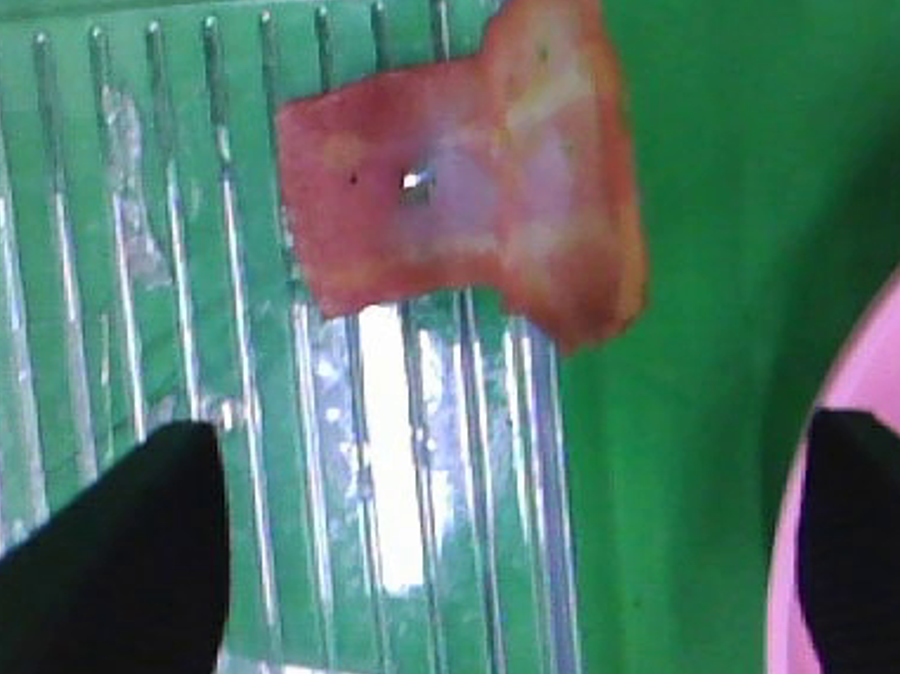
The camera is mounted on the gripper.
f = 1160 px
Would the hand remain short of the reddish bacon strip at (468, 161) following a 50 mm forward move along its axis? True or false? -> true
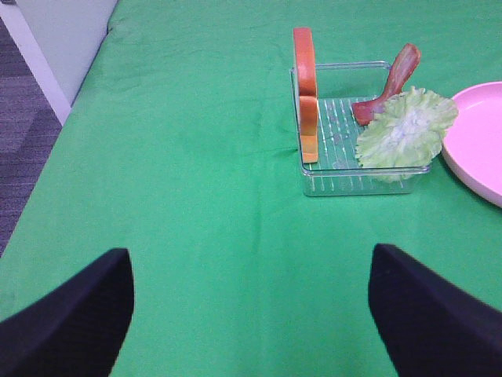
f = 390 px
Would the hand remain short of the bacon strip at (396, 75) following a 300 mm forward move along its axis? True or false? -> true
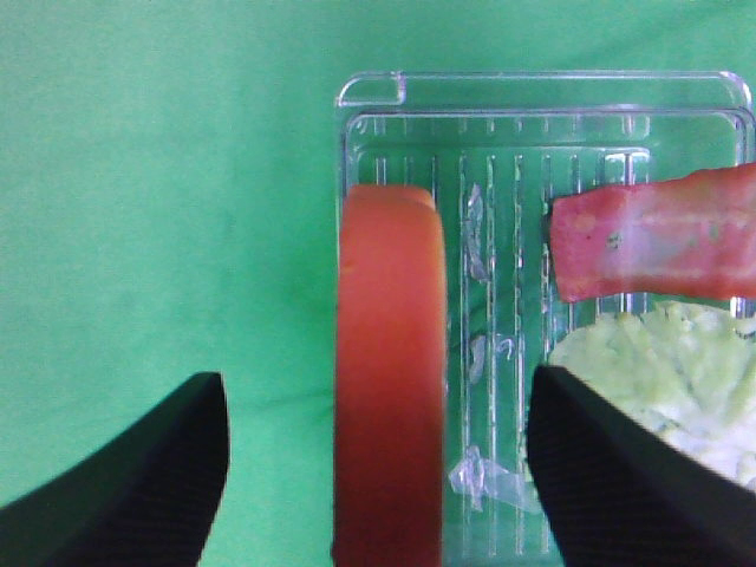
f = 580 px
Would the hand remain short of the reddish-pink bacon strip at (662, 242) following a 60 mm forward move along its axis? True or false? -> true
